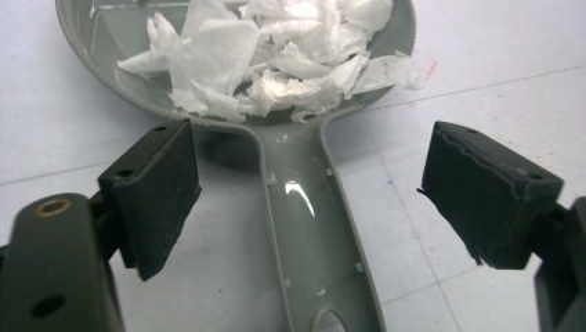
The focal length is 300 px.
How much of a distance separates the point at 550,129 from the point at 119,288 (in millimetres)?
239

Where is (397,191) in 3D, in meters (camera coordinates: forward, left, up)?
(0.146, -0.052, -0.013)

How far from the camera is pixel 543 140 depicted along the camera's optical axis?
0.564 ft

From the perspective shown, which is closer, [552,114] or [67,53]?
[67,53]

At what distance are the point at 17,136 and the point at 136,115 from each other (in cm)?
4.9

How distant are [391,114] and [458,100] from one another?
46mm

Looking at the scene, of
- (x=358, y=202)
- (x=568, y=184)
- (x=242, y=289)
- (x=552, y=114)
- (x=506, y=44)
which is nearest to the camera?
(x=242, y=289)

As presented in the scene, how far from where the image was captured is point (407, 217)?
14.1 cm

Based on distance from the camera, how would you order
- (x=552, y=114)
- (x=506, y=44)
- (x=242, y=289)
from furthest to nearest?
(x=506, y=44)
(x=552, y=114)
(x=242, y=289)

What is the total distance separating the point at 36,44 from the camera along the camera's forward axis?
15.2cm

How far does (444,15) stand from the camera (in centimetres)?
20.7

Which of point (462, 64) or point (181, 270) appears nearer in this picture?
point (181, 270)

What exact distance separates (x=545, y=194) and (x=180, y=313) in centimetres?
12.1

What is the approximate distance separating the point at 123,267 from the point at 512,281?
16.8cm

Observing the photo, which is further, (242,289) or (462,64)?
(462,64)

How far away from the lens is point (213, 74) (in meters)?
0.107

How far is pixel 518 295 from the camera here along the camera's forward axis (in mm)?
133

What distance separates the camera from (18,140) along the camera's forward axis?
131 millimetres

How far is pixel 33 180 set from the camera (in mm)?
125

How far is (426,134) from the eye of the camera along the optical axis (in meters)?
0.163

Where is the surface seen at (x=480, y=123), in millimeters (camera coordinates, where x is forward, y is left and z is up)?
(171, -109, 24)

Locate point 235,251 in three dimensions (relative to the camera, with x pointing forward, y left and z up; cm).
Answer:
(12.5, 2.3, -3.6)

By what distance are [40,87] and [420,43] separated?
21.5 cm
